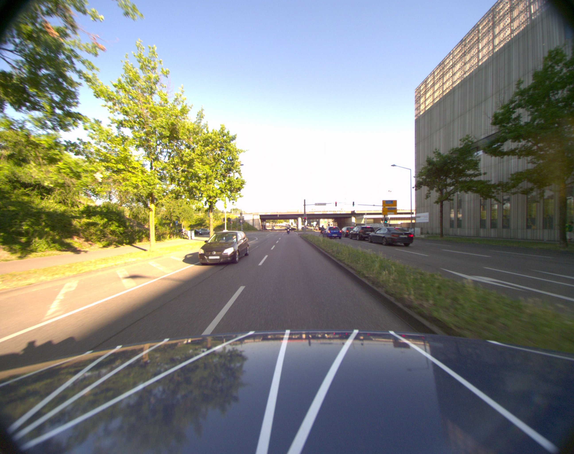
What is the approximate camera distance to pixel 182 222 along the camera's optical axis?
75663mm

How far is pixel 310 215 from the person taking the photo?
77.9 m

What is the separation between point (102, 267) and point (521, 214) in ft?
114

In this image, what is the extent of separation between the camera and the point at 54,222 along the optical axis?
13292 mm

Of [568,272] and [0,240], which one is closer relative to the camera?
[568,272]

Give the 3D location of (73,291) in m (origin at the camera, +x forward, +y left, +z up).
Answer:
(5.89, 6.28, -1.82)

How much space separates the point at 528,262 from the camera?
897 centimetres

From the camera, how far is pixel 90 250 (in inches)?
564

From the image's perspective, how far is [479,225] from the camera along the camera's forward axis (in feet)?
83.2

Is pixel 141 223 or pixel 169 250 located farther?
pixel 141 223

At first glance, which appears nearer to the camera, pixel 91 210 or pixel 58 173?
pixel 58 173

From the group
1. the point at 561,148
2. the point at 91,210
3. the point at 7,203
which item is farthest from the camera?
the point at 91,210

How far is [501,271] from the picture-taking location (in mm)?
7110

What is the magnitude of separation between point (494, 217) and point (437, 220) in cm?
870

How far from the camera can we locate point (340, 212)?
74402 mm

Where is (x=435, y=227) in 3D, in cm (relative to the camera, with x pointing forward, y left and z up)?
(3316, -2422, 21)

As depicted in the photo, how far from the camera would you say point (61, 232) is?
46.9 feet

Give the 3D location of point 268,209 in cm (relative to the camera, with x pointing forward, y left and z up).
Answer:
(7775, 770, 748)

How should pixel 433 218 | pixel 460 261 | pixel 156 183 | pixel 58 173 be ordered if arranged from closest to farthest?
pixel 58 173 < pixel 460 261 < pixel 156 183 < pixel 433 218

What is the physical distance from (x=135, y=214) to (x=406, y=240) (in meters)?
31.2

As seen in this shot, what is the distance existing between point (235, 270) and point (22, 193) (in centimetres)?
1837

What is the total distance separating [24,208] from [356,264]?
21.5 m

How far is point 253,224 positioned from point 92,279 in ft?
235
